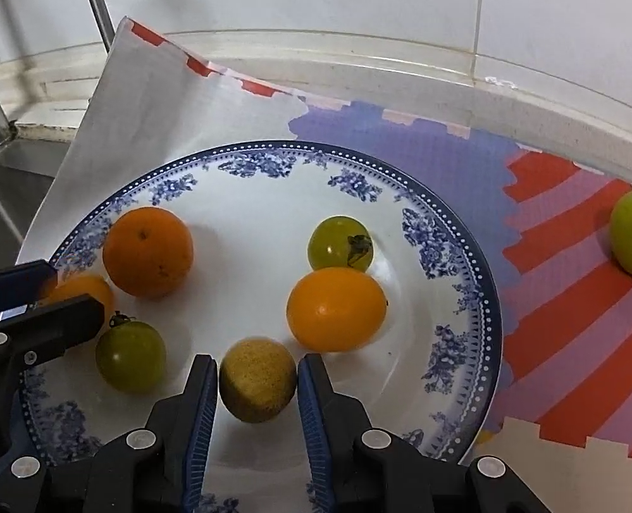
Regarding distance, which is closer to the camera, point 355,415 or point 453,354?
point 355,415

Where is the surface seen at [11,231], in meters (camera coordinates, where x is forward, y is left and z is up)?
(0.244, 0.243, 0.022)

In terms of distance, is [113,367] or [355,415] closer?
[355,415]

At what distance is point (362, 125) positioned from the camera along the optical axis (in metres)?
0.255

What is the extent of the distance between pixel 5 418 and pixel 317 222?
16.2 cm

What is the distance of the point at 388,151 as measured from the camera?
24.0 centimetres

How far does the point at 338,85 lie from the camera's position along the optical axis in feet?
0.859

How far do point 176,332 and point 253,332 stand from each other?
0.034m

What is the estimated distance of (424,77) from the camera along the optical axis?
0.771 ft

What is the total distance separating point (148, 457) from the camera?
0.067m

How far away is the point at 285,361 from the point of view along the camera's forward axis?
0.118m

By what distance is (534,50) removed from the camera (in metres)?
0.201

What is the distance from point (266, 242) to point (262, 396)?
9.5 centimetres

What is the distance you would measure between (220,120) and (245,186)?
0.275 ft

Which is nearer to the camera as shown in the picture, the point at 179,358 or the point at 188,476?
the point at 188,476

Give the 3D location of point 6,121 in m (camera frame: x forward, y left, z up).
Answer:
(0.334, 0.360, 0.167)

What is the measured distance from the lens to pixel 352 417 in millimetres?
90

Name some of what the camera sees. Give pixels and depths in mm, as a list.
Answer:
- green tomato [340, 243]: 159 mm
- big orange [147, 251]: 152 mm
- cloth [587, 332]: 155 mm
- speckled yellow fruit [258, 379]: 111 mm
- yellow-orange fruit [335, 310]: 136 mm
